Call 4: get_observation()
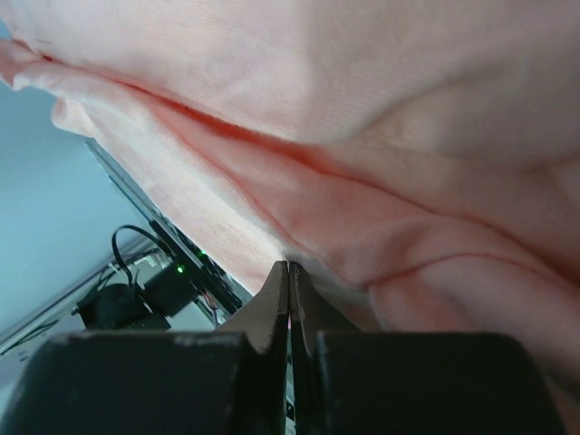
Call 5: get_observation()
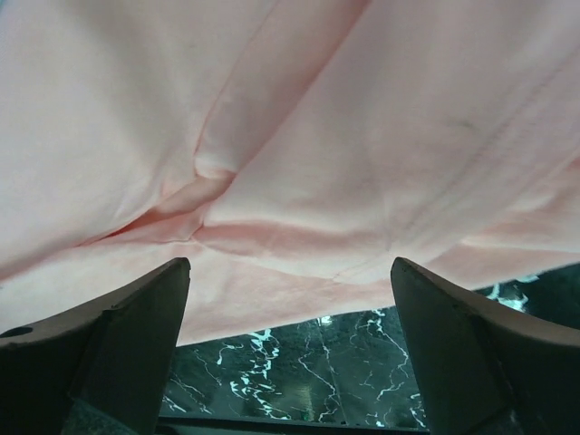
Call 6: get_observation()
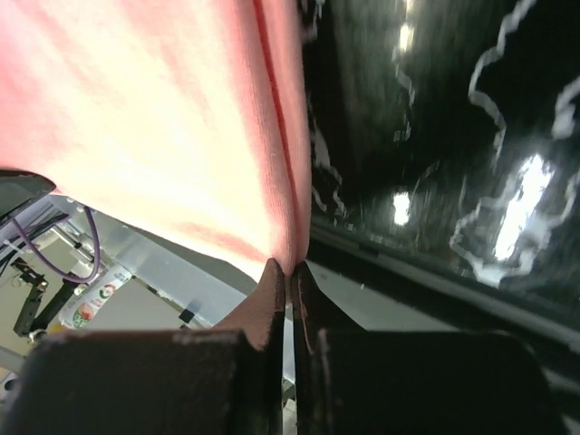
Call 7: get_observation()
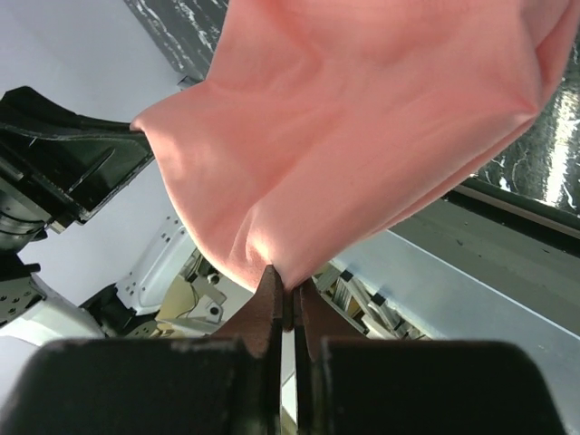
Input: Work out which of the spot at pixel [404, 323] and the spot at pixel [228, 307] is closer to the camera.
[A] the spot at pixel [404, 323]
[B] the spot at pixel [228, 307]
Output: [A] the spot at pixel [404, 323]
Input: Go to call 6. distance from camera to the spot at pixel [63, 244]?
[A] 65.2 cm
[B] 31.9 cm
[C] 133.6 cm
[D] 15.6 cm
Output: [C] 133.6 cm
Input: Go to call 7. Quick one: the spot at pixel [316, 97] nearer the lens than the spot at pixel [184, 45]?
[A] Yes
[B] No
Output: [A] Yes
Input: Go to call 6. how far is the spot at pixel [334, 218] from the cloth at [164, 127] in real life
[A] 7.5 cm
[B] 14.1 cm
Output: [A] 7.5 cm
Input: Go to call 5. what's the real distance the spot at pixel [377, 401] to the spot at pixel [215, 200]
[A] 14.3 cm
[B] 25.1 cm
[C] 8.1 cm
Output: [B] 25.1 cm
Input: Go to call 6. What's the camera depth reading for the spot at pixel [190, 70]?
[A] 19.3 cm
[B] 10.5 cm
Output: [B] 10.5 cm
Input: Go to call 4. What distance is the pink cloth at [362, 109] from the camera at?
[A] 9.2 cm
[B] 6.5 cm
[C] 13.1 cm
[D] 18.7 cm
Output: [A] 9.2 cm
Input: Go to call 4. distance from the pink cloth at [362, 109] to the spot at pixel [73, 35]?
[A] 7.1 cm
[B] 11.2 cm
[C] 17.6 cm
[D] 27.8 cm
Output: [C] 17.6 cm
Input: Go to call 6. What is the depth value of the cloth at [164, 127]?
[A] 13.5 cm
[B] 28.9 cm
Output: [A] 13.5 cm
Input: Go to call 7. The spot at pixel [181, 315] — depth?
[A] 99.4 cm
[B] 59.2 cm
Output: [A] 99.4 cm
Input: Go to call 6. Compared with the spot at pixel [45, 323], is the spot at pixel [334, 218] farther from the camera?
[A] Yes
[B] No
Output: [B] No
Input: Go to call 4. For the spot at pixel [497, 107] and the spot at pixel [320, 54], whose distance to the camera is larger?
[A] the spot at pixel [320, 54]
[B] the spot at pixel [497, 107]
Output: [A] the spot at pixel [320, 54]
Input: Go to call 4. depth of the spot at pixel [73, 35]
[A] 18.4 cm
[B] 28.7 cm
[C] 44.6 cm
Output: [A] 18.4 cm
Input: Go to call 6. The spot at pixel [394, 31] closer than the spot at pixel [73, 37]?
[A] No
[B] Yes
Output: [B] Yes
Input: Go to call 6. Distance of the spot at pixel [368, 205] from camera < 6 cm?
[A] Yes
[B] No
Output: [B] No
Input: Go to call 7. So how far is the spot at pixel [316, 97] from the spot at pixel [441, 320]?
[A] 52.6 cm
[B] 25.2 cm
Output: [A] 52.6 cm
